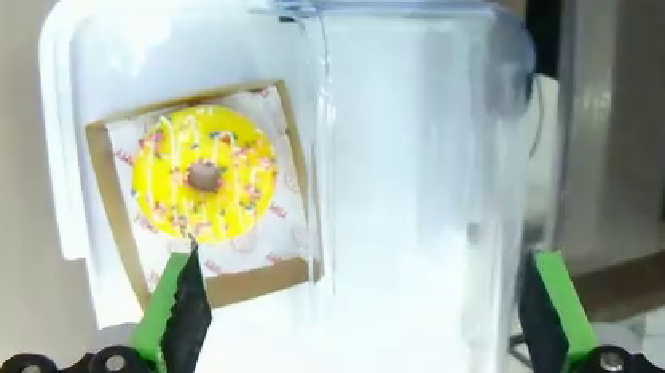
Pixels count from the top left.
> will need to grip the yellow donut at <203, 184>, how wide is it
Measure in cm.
About 9.0 cm across.
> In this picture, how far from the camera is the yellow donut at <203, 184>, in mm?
354 mm from the camera.
